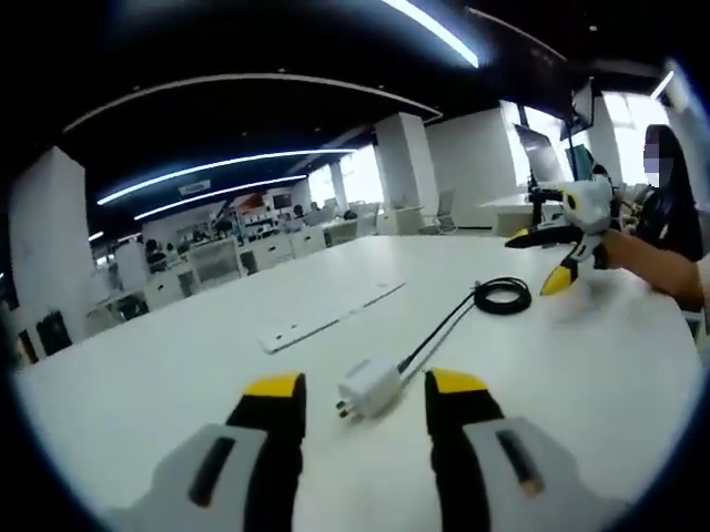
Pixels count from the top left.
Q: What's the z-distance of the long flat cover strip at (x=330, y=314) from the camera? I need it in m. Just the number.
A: 0.40
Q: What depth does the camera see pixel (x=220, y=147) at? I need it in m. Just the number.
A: 3.42
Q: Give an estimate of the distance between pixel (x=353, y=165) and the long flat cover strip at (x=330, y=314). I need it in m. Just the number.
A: 6.04
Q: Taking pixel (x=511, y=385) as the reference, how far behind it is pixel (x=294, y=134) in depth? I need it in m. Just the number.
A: 3.91
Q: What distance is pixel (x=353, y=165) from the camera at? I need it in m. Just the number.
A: 5.79
